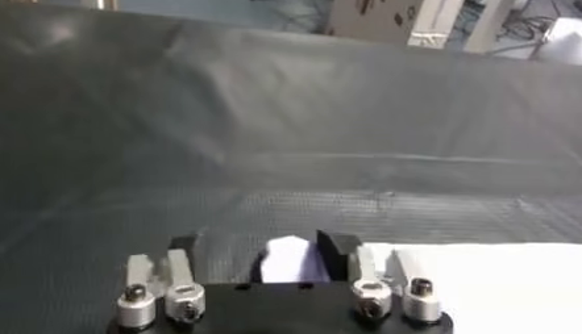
- Tell me the distance between the camera and point (55, 190). [inches]
- 9.1 inches
- Tell me the distance between the camera and point (572, 8). [inches]
- 113.8 inches
- Tell me the distance between the camera and point (526, 299). [inches]
- 10.8 inches
- Tell me the distance between the camera and point (232, 13). [inches]
- 79.9 inches
- Tell me the distance between the camera and point (506, 163). [inches]
- 12.9 inches
- Tell me the distance between the camera and point (325, 142). [inches]
- 12.0 inches
- Say the depth of point (206, 33). [inches]
- 14.5 inches
